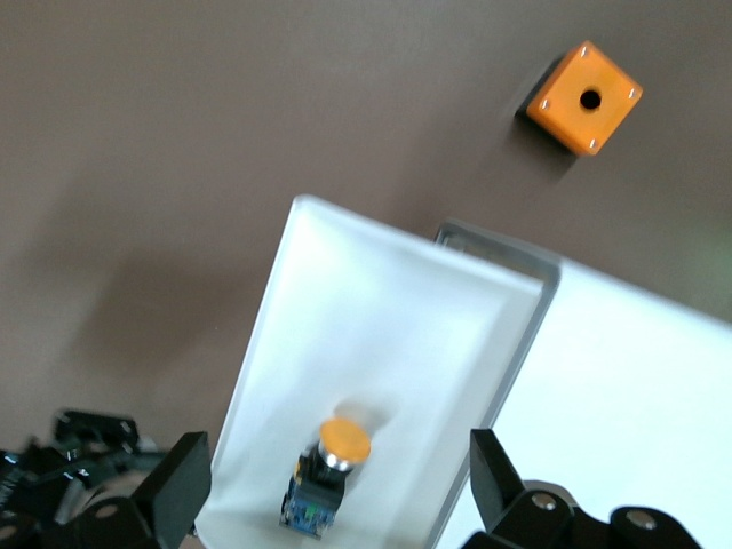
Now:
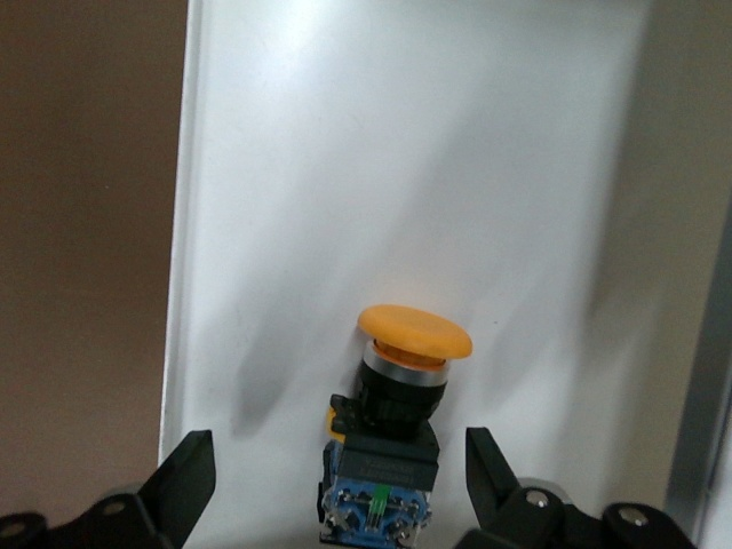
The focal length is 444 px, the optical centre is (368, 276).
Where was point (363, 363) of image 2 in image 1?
[319, 444]
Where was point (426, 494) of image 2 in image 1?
[333, 513]
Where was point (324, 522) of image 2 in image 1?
[283, 515]
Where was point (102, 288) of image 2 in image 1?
[164, 308]
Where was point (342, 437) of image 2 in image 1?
[300, 479]
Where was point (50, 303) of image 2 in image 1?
[127, 310]
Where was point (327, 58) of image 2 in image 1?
[333, 296]
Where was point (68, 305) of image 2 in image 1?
[138, 314]
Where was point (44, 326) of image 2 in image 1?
[119, 324]
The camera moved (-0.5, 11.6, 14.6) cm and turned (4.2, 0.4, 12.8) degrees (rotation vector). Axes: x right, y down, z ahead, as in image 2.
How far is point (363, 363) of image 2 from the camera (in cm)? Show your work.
In image 1: (319, 444)
Lens distortion: small
Corrected for the turn = (319, 444) rotated by (-4.2, -0.4, -12.8) degrees = (358, 490)
Parallax in y = 490 − 363 = 127 px
Pixels from centre = 490 − 276 = 214 px
Depth = (focal length × move down − pixels from centre × move ahead) ÷ parallax = (444 × 11.6 − 214 × 14.6) ÷ 127 = (5150.4 − 3124.4) ÷ 127 = 2026 ÷ 127 = 16.0 cm
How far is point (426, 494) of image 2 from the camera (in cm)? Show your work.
In image 1: (333, 513)
Lens distortion: small
Corrected for the turn = (333, 513) rotated by (-4.2, -0.4, -12.8) degrees = (388, 559)
Parallax in y = 559 − 494 = 65 px
Pixels from centre = 559 − 276 = 283 px
Depth = (focal length × move down − pixels from centre × move ahead) ÷ parallax = (444 × 11.6 − 283 × 14.6) ÷ 65 = (5150.4 − 4131.8) ÷ 65 = 1018.6 ÷ 65 = 15.7 cm
